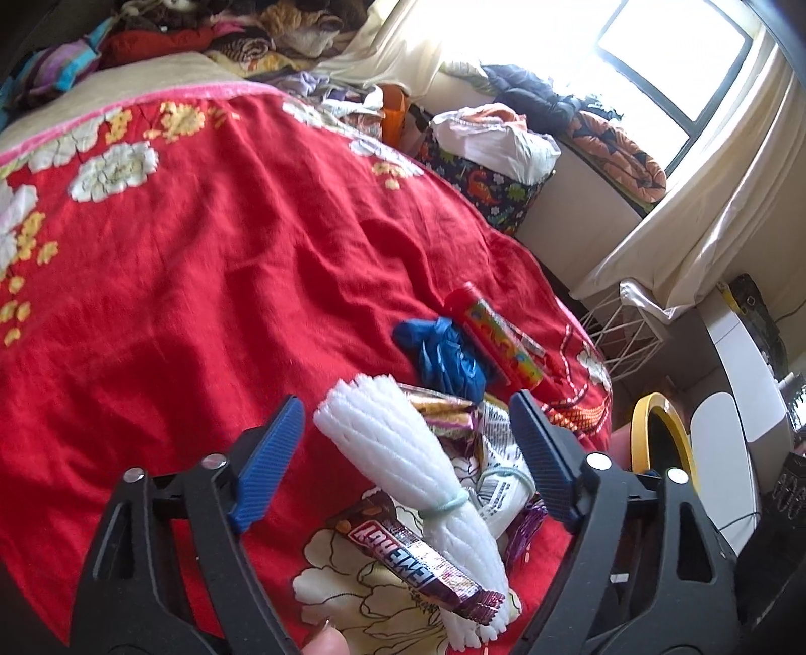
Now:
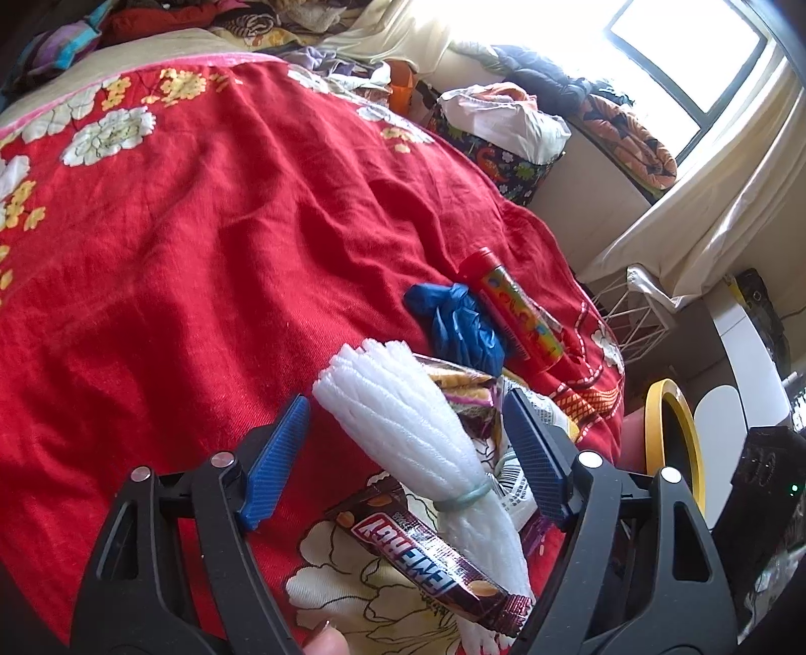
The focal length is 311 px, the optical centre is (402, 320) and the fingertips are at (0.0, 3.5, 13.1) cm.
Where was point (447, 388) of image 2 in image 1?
[430, 414]
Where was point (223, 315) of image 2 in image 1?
[234, 354]
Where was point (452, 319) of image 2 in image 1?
[436, 351]
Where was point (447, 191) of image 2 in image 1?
[434, 226]
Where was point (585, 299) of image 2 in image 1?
[570, 322]
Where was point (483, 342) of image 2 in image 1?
[464, 371]
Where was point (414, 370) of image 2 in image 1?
[398, 401]
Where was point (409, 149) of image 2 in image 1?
[398, 184]
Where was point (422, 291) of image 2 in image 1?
[409, 327]
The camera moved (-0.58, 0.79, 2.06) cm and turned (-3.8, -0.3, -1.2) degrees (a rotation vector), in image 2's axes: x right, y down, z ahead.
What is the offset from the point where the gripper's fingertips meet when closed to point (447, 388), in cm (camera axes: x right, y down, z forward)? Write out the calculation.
Same point in image 1: (430, 414)
Lens distortion: small
With the camera's turn undone = (430, 414) rotated by (3.8, 0.3, 1.2) degrees = (429, 393)
Parallax in x = 429 - 447 = -18 px
Pixels from centre = 429 - 402 = 27 px
Depth = (focal length × move right - pixels from centre × move ahead) / parallax = (311 × (-0.58) - 27 × 2.06) / (-18) = (-180.38 - 55.62) / (-18) = -236 / (-18) = 13.1 cm
Right of the camera = (x - centre x) × depth / focal length = (447 - 402) × 13.1 / 311 = 1.9 cm
Down from the camera = (y - centre y) × depth / focal length = (388 - 320) × 13.1 / 311 = 2.9 cm
Offset = (right, down, depth) - fingertips = (1.9, 2.9, 13.1) - (0.0, 3.5, 13.1) = (1.9, -0.6, 0.0) cm
If I closed now, would that point be between the fingertips? yes
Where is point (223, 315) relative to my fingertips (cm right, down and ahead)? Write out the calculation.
Same point in image 1: (234, 354)
Lens distortion: too large to triangulate
Estimated depth ≈ 11.7 cm
Right of the camera ≈ -7.6 cm
Down from the camera ≈ -0.2 cm
Offset = (right, down, depth) - fingertips = (-7.6, -0.2, 11.7) - (0.0, 3.5, 13.1) = (-7.6, -3.7, -1.4) cm
If I closed now, would that point be between the fingertips? no
